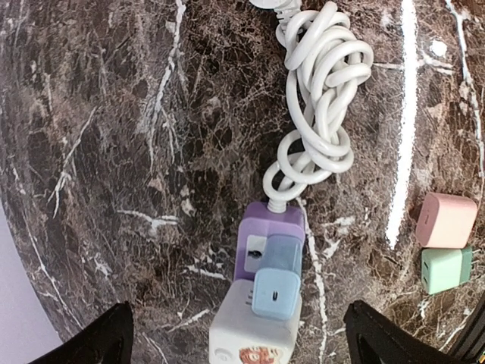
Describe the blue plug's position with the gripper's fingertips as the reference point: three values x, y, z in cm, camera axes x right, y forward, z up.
(2.2, 5.1, 0.1)
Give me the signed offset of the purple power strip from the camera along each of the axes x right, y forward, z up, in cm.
(1.7, 18.2, -2.8)
